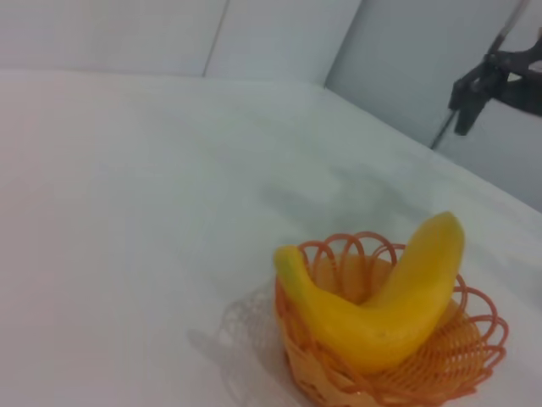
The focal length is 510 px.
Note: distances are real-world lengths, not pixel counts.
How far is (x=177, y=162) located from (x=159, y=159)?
0.02 meters

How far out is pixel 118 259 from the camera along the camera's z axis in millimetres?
323

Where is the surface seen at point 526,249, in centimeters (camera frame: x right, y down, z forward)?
(32.8, 5.5, 65.4)

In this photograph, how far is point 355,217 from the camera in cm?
52.6

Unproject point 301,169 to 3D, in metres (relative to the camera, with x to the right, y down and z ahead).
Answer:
(0.040, -0.041, 0.578)

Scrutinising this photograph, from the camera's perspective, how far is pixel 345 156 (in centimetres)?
68.3

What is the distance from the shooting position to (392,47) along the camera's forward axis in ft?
3.12

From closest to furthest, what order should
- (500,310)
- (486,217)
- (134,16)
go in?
(500,310) < (134,16) < (486,217)

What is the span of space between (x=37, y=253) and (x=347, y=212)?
31.5cm

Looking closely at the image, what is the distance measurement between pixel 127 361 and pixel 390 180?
48.9 cm

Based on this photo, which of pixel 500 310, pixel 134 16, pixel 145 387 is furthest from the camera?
pixel 134 16

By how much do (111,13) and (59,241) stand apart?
12.36 inches

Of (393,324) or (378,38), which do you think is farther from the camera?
(378,38)

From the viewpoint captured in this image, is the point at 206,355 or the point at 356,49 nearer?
the point at 206,355

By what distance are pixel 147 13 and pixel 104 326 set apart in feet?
1.35

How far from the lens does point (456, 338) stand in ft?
1.16

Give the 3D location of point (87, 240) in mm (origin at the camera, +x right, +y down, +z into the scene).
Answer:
(-112, 22, 327)

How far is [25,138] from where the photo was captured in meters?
0.40

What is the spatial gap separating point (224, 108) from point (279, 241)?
0.912 ft

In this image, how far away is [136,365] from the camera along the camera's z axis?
0.855 ft

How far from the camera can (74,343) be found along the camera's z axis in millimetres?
256

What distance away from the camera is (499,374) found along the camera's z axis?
0.39 meters

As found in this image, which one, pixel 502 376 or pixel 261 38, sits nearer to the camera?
pixel 502 376
